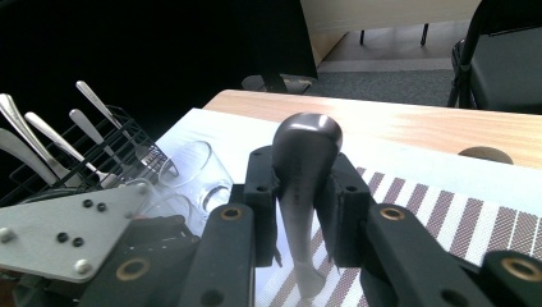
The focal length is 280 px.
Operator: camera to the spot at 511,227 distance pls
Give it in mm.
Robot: 223 millimetres
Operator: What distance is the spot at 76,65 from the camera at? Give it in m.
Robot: 1.075 metres
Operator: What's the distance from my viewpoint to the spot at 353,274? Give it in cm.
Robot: 24.7 centimetres
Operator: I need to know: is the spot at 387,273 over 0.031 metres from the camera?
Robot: yes
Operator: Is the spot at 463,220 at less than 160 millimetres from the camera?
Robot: no
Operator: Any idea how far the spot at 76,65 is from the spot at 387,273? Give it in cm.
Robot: 133.4 centimetres
